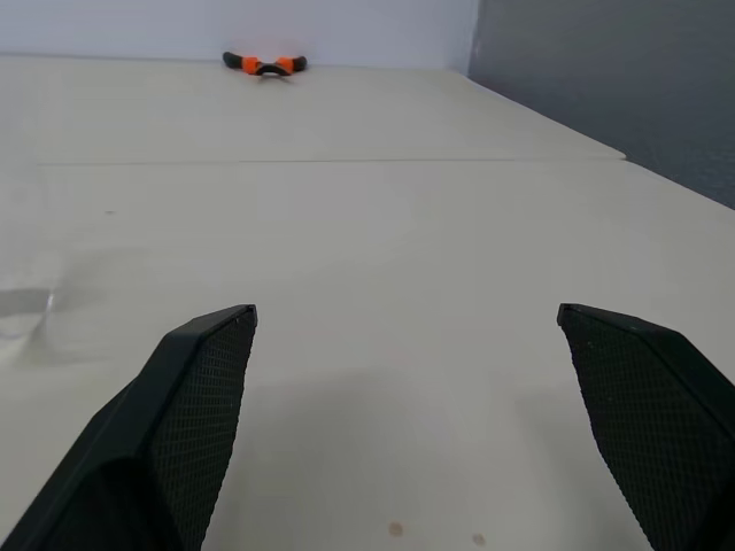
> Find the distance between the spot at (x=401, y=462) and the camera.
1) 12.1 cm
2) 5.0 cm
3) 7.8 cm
1)
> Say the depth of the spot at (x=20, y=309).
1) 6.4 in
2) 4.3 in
1)
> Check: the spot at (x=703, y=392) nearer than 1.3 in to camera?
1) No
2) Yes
1)
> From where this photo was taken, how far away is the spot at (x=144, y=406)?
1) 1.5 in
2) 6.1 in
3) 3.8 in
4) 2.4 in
4)
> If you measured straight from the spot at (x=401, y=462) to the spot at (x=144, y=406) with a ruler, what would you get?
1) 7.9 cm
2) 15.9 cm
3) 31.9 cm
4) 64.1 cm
1)
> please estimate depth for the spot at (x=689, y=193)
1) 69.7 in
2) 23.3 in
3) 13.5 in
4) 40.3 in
3)
